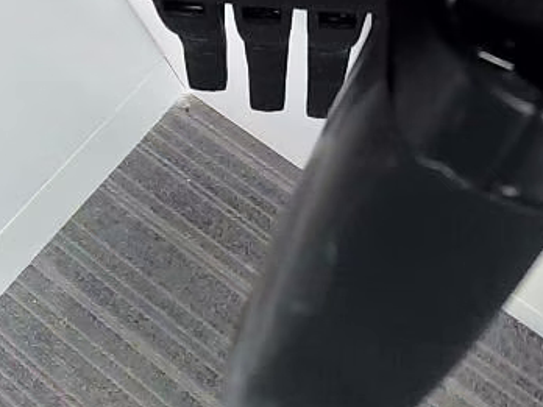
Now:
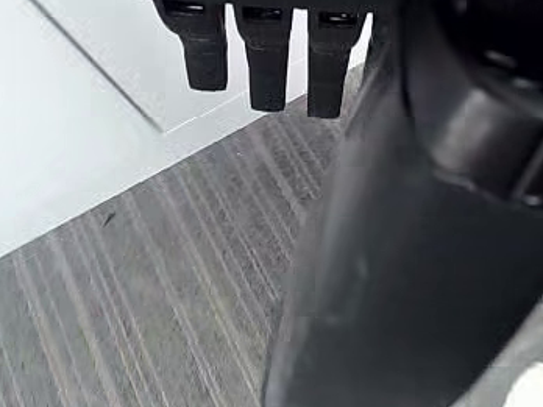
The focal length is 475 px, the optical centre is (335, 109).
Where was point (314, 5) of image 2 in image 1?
on the gripper
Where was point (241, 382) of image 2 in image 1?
out of view
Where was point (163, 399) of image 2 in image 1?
out of view
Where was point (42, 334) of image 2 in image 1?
out of view
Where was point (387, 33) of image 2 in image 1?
on the gripper
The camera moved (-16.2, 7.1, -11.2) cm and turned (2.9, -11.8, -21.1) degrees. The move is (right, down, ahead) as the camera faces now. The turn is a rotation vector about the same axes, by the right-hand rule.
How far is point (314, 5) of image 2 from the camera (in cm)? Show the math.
Same point in image 1: it moves with the camera, so can't triangulate
Depth by eye ≈ 8.4 cm
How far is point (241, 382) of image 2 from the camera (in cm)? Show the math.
Same point in image 1: out of view, so can't triangulate
Depth by eye ≈ 66.8 cm
